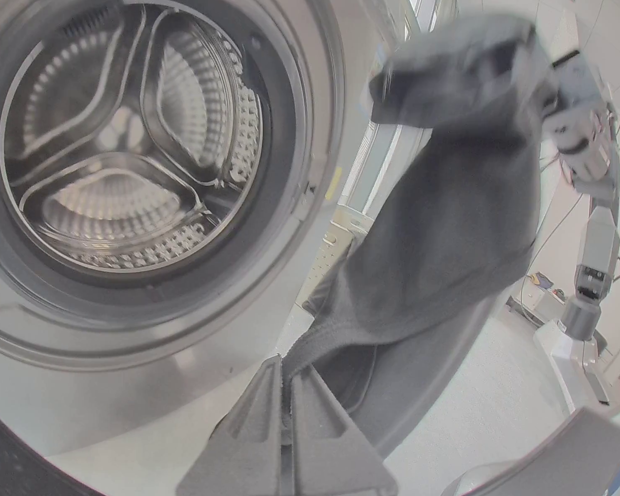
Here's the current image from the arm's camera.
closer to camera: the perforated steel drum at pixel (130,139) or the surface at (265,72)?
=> The surface at (265,72).
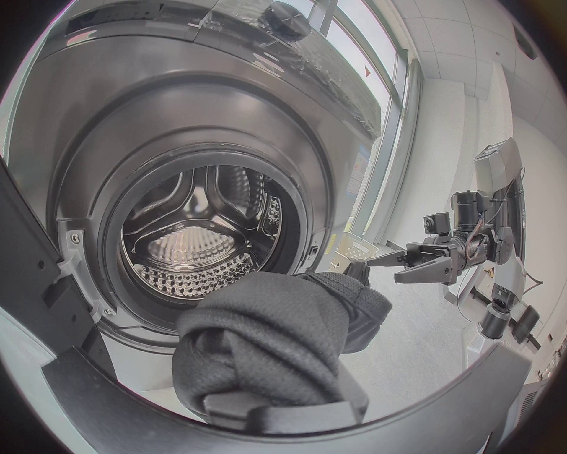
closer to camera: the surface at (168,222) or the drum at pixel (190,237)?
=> The surface at (168,222).
